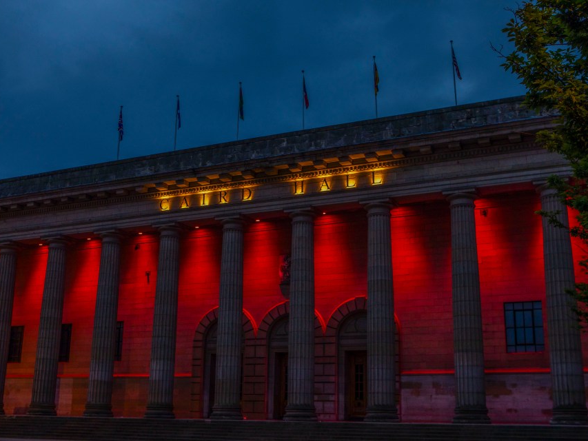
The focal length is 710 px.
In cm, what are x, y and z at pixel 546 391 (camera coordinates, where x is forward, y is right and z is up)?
(2810, 1006, -683)

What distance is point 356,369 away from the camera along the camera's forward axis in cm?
3270

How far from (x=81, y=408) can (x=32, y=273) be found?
8584mm

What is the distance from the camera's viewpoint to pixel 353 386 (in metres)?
32.4

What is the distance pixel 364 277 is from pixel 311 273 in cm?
341

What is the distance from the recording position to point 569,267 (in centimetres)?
2597

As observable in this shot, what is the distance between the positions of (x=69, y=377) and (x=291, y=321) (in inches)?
586

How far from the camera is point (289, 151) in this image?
32.3 metres

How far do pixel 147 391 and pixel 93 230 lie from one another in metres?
8.57

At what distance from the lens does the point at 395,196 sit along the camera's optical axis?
95.7 ft

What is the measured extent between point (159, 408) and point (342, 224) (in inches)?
466

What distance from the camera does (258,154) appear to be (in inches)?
1292

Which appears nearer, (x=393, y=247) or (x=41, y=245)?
(x=393, y=247)

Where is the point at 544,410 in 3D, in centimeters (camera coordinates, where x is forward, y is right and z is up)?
(2796, 993, -753)

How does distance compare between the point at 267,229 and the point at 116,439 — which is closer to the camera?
the point at 116,439

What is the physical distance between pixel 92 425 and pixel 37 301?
11.7 meters

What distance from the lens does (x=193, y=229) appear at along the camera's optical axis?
116 ft

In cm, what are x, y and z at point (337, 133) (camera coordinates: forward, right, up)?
(3142, 193, 388)

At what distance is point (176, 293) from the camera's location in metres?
33.0

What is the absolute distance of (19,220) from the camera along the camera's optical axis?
3686 cm
